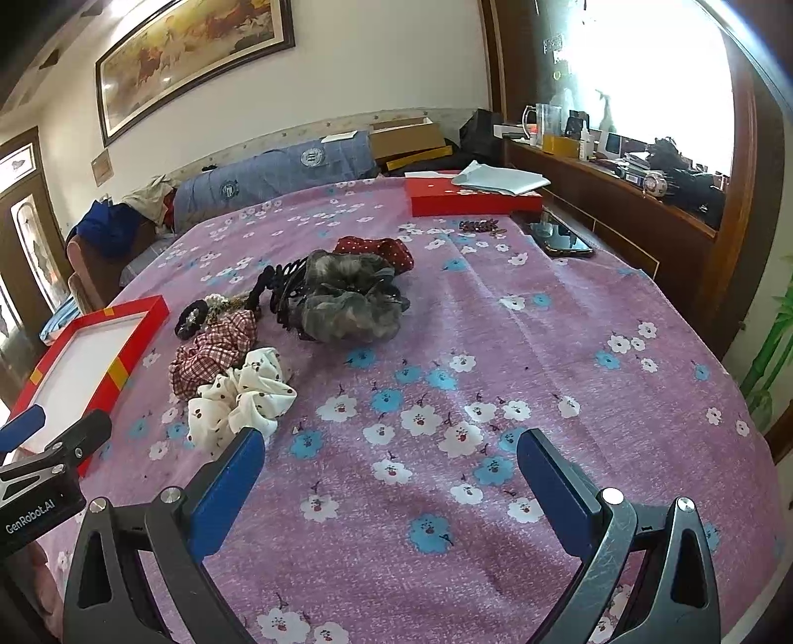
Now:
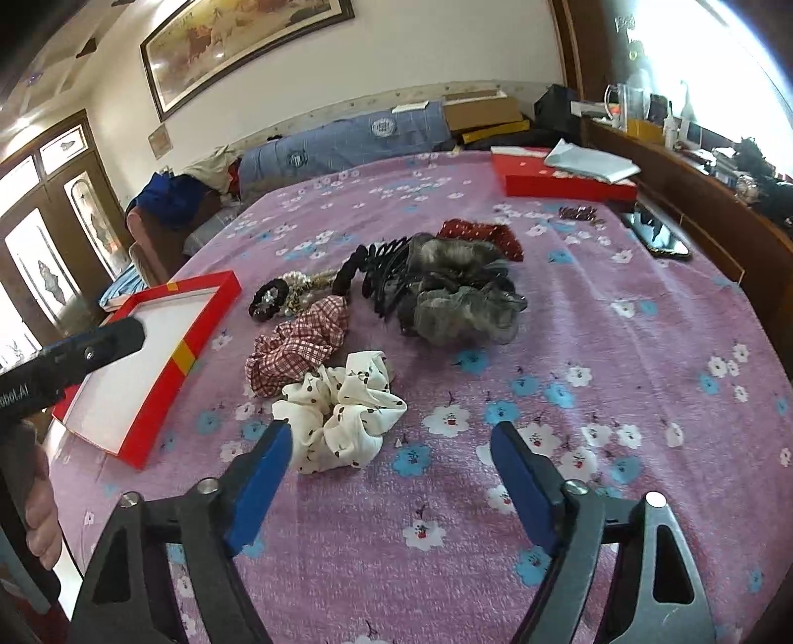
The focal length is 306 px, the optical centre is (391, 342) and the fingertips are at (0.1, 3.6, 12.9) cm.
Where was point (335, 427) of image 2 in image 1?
[236, 413]
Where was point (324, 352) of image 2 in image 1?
[231, 356]
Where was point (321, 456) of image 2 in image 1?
[228, 442]
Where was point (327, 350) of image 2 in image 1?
[234, 354]
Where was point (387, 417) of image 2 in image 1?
[277, 401]
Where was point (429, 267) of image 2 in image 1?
[322, 279]
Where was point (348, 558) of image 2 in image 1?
[256, 534]
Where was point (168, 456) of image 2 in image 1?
[106, 462]
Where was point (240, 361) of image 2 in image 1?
[166, 372]
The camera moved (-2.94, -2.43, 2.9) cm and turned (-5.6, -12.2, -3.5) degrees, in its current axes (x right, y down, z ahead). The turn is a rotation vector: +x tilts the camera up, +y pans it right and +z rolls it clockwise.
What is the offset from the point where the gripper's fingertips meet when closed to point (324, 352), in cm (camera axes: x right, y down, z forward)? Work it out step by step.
In image 1: (231, 356)
Lens distortion: noticeable, but triangulation still works here
With the camera's turn undone = (231, 356) rotated by (5.6, 12.2, 3.5) degrees = (307, 319)
Parallax in y = 319 - 352 = -33 px
Pixels from centre = 319 - 342 = -23 px
Depth = (focal length * move down - pixels from centre * move ahead) / parallax = (306 * (-2.43) - (-23) * 2.9) / (-33) = (-743.58 - (-66.7)) / (-33) = -676.88 / (-33) = 20.5 cm
Right of the camera = (x - centre x) * depth / focal length = (324 - 391) * 20.5 / 306 = -4.5 cm
Down from the camera = (y - centre y) * depth / focal length = (352 - 342) * 20.5 / 306 = 0.7 cm
Offset = (right, down, depth) - fingertips = (-4.5, 0.7, 20.5) - (0.1, 3.6, 12.9) = (-4.6, -2.9, 7.6) cm
Between the fingers? no
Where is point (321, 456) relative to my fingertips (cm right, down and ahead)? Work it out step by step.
In image 1: (228, 442)
Lens distortion: too large to triangulate
Estimated depth ~ 16.5 cm
Right of the camera ~ -4.0 cm
Down from the camera ~ 6.6 cm
Offset = (right, down, depth) - fingertips = (-4.0, 6.6, 16.5) - (0.1, 3.6, 12.9) = (-4.1, 3.0, 3.6) cm
Between the fingers? no
